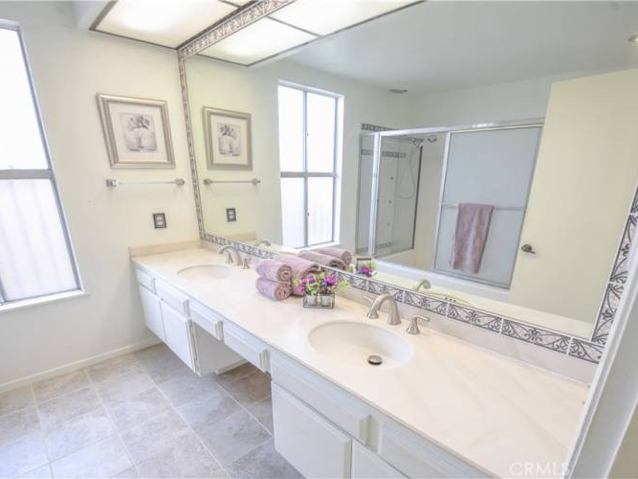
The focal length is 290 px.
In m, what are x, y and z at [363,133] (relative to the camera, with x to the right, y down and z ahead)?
(0.25, -0.56, 1.54)

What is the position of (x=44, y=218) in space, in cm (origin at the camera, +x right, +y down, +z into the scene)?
(-184, -14, 204)

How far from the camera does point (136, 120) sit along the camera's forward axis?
2.16 metres

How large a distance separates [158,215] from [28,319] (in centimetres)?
104

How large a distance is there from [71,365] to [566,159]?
3.16m

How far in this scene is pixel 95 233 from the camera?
2.15 metres

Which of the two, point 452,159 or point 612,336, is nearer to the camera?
point 612,336

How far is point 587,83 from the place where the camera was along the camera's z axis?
0.81m

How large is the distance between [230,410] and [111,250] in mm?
1452

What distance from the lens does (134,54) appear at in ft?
6.86

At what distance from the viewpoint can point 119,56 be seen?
2.04 metres

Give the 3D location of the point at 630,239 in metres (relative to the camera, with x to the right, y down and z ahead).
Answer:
(0.85, 0.00, 0.75)

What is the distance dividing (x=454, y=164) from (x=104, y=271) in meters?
2.47

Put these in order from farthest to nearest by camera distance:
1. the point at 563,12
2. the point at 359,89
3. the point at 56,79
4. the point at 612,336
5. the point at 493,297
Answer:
the point at 56,79
the point at 359,89
the point at 493,297
the point at 563,12
the point at 612,336

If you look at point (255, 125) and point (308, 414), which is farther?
point (255, 125)

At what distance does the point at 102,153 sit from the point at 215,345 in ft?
5.06

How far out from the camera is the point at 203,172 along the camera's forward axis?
2399 millimetres

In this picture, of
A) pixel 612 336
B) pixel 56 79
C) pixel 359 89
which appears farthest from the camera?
pixel 56 79

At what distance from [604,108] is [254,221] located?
1.92 m

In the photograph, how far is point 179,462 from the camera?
1523mm

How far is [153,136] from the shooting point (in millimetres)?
2242

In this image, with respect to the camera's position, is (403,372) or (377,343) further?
(377,343)

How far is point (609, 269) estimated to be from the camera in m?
0.80
